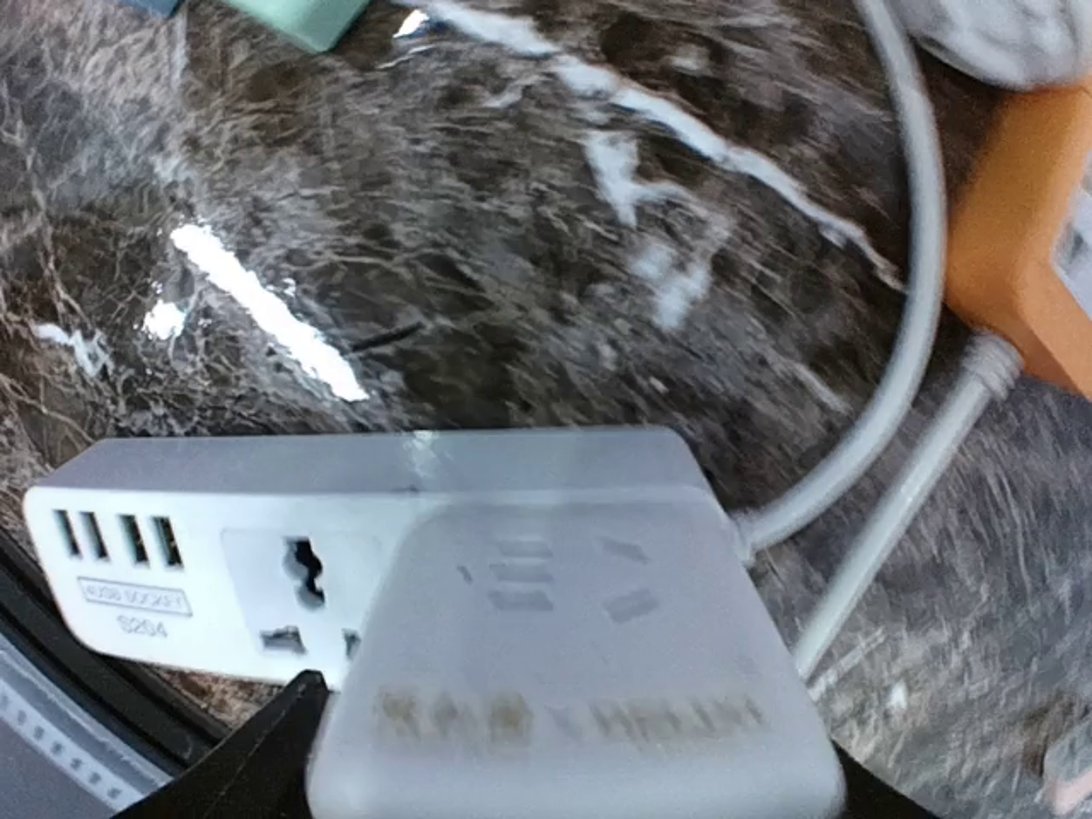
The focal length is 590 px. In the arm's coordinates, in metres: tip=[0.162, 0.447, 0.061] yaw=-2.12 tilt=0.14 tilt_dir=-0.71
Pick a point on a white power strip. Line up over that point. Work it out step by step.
White power strip: pixel (222, 555)
Spot straight below the gripper: (528, 565)
Gap right in the picture ≈ -0.061 m
Gap up in the picture ≈ 0.020 m
Picture right, in the arm's axes = (cos(yaw), sin(yaw)) = (cos(-2.12), sin(-2.12)) = (-0.522, -0.853)
Picture up, in the arm's axes = (-sin(yaw), cos(yaw)) = (0.853, -0.522)
Move = gap right × picture right + gap up × picture up = -0.061 × (-0.522, -0.853) + 0.020 × (0.853, -0.522) = (0.049, 0.042) m
Goal = tip + move = (0.162, 0.447) + (0.049, 0.042) = (0.211, 0.489) m
Distance to move = √(0.049² + 0.042²) = 0.065 m
Lined up before moving (within 0.02 m)? 0.065 ≥ 0.02, so no
